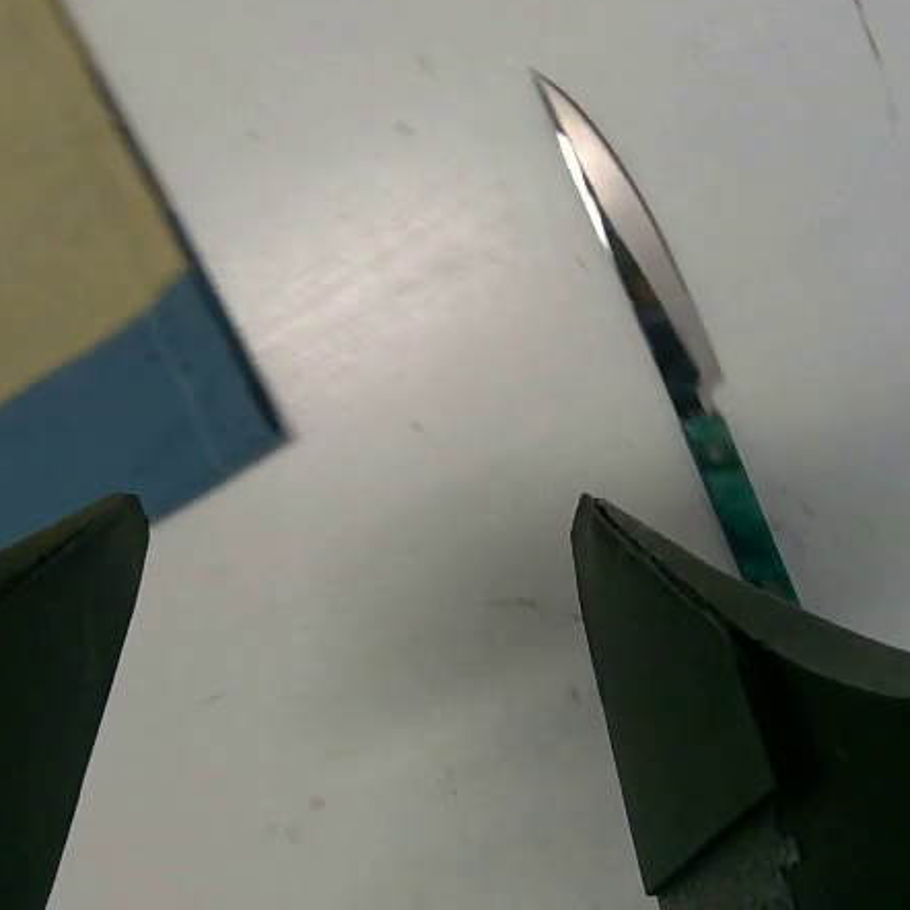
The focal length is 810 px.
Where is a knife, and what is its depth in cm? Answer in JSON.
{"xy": [626, 229], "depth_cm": 25.3}
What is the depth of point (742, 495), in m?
0.251
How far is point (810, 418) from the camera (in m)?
0.248
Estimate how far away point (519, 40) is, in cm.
25.5
